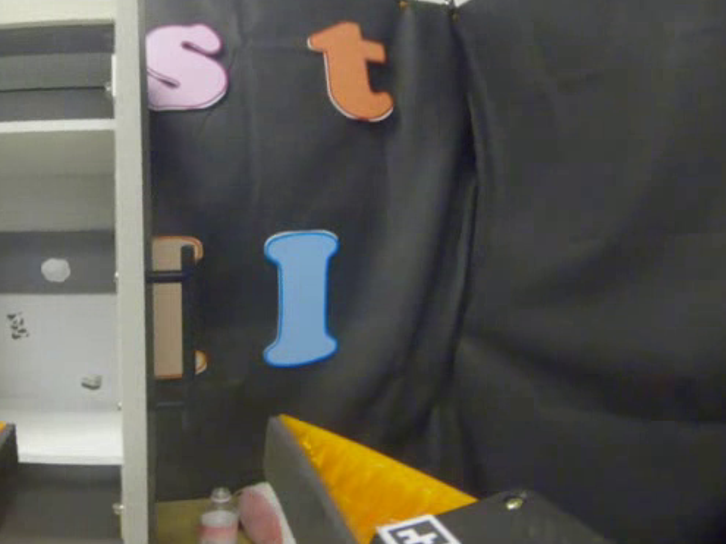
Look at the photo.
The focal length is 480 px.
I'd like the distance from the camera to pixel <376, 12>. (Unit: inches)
42.1 in

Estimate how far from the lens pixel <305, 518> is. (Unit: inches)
4.4 in

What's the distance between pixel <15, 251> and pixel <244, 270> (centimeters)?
45.1 cm

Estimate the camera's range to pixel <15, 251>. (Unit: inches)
25.3 in

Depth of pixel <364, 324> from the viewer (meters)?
1.050 m

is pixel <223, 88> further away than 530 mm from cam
Yes

